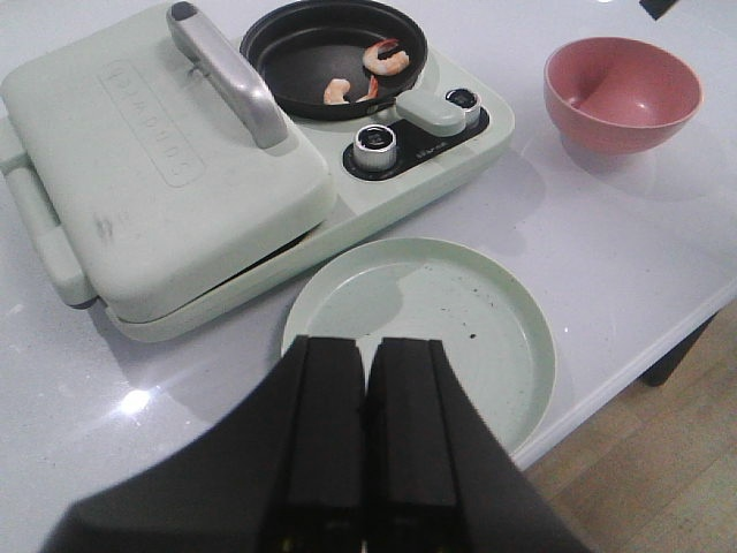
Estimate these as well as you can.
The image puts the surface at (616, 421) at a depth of 118.4cm.
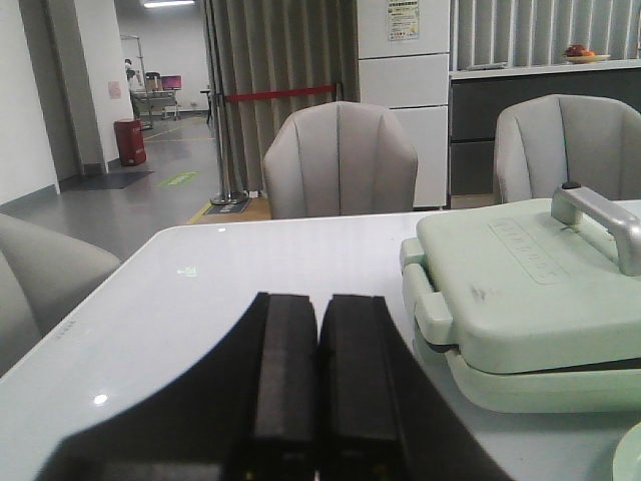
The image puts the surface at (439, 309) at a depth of 39.5cm.
